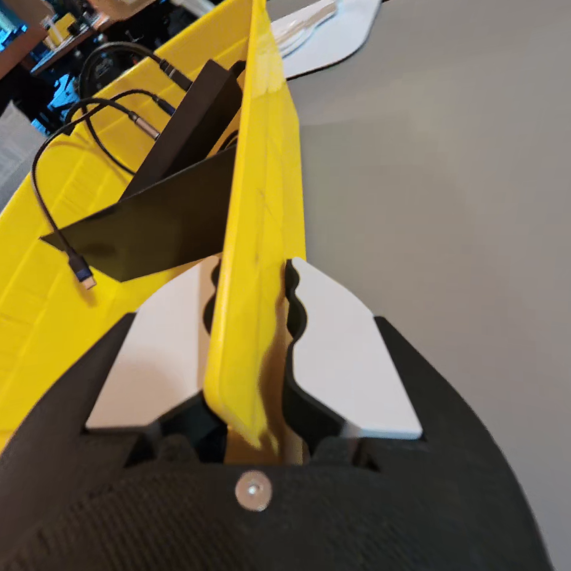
the spot at pixel (341, 385) camera depth:
7.6 cm.
the spot at pixel (267, 178) observed depth:
14.1 cm.
the spot at pixel (453, 455) distance from the spot at pixel (426, 413):
0.9 cm.
the spot at pixel (66, 351) z-depth:
21.8 cm.
the spot at pixel (453, 455) observed depth:
6.4 cm.
distance from the spot at pixel (66, 351) to the spot at pixel (341, 385):
23.0 cm.
the spot at pixel (426, 413) depth:
7.2 cm.
the spot at pixel (331, 493) depth:
5.2 cm.
